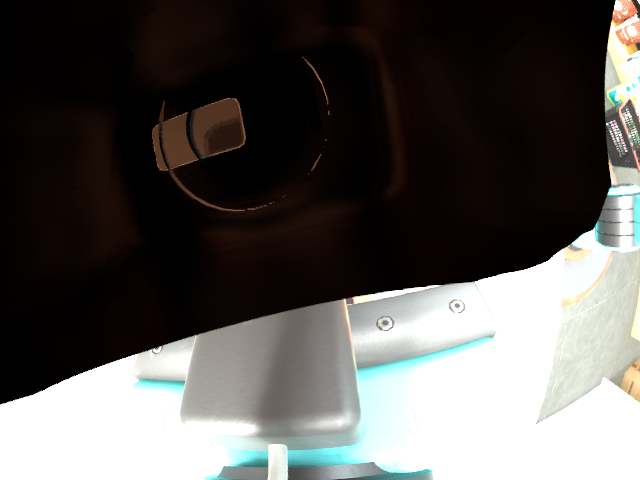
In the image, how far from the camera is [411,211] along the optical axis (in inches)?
1.67

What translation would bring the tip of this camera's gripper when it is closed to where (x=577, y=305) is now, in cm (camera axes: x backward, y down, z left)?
(-84.6, 37.7, -143.5)

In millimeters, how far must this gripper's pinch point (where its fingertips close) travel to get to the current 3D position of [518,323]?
268

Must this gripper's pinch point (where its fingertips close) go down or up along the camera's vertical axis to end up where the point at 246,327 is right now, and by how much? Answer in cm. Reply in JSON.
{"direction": "down", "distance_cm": 3.1}

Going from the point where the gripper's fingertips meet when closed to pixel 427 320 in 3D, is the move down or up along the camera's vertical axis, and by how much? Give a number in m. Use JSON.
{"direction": "down", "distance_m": 0.035}

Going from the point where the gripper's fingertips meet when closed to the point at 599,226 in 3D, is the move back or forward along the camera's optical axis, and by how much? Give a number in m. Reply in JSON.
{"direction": "forward", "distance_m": 0.222}

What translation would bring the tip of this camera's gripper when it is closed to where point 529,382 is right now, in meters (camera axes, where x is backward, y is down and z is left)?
(-0.090, 0.200, -0.283)

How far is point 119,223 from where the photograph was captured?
0.177ft

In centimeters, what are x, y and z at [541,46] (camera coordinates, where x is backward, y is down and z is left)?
(-1.1, -1.4, -1.6)

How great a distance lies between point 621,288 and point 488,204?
2.196 m

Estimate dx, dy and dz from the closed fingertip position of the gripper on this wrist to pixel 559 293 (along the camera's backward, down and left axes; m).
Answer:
(-0.075, 0.078, -0.295)

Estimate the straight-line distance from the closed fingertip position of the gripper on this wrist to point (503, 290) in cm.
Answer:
22.4

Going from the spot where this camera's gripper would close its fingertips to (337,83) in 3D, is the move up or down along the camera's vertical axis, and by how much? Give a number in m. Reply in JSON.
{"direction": "up", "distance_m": 0.020}

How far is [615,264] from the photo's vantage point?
96.1cm

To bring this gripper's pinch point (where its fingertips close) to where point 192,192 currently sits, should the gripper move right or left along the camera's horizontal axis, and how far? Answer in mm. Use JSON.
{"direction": "left", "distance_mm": 21}

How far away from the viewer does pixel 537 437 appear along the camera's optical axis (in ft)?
3.292

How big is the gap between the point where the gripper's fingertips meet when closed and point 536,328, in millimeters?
301

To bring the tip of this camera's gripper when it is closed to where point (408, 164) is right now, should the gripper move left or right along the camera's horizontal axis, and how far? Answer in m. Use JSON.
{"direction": "right", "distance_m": 0.027}

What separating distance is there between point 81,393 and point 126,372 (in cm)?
6.7

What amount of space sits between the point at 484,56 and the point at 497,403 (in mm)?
63
